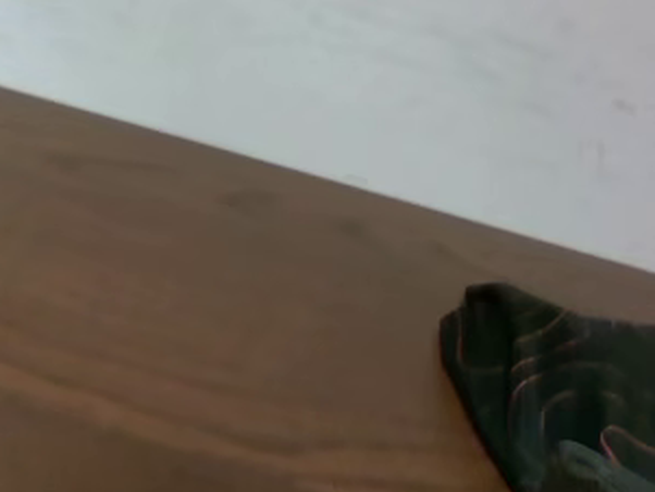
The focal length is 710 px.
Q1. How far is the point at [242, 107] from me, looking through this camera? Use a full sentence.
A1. Measured from the camera, the point at [242, 107] is 59.5 cm away.

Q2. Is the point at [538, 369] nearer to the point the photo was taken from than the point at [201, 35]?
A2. Yep.

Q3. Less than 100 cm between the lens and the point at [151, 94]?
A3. Yep.

